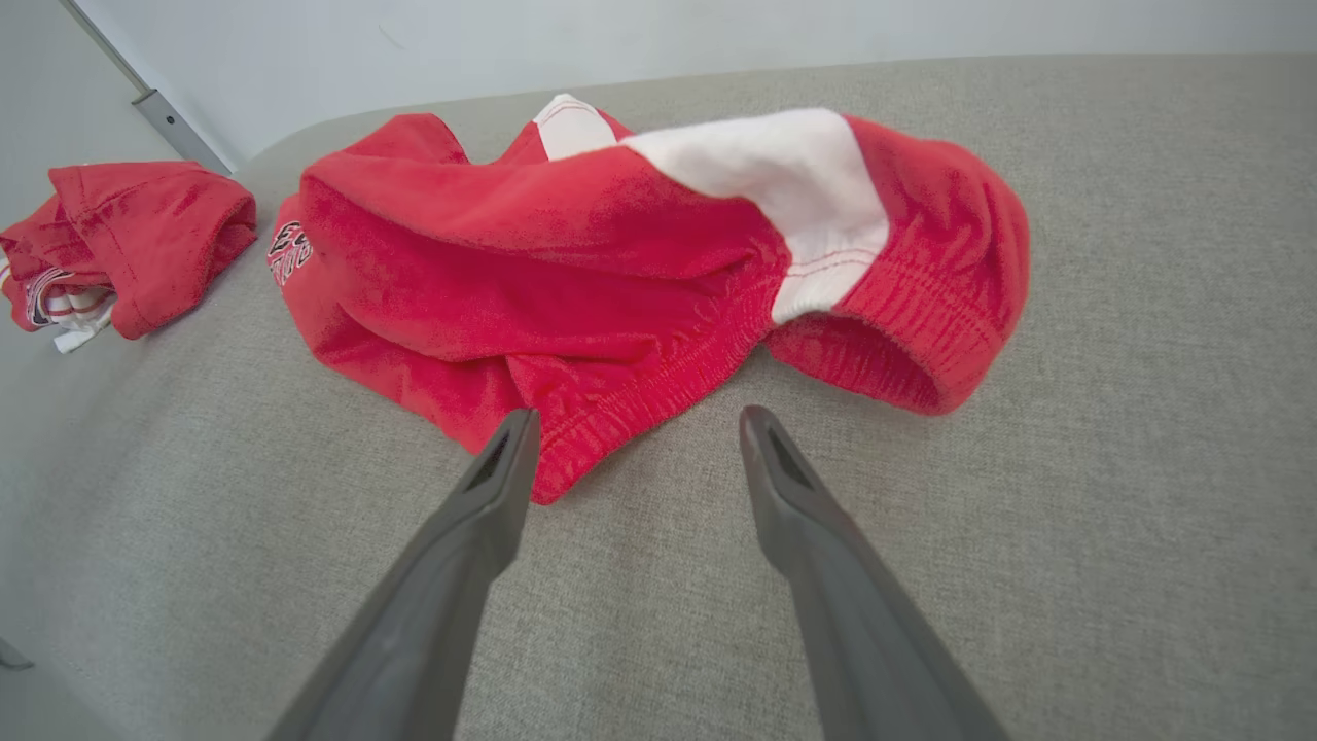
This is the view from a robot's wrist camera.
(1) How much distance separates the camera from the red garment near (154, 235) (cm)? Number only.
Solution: 29.7
